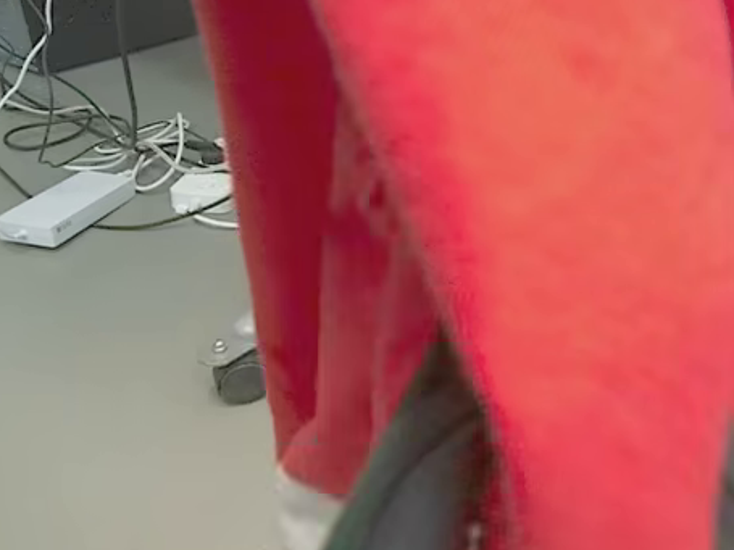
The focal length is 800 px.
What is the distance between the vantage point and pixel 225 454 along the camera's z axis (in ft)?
2.787

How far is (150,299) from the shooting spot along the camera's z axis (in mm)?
1106

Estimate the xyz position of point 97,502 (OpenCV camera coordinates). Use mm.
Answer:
(-241, 209, 813)

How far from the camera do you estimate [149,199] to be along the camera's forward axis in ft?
4.456

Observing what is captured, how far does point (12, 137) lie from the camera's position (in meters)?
1.620

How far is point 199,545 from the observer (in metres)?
0.753

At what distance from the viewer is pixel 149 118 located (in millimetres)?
1688

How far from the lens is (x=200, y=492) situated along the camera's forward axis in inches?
31.78

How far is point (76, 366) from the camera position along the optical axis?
99.8cm

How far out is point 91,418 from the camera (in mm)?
916
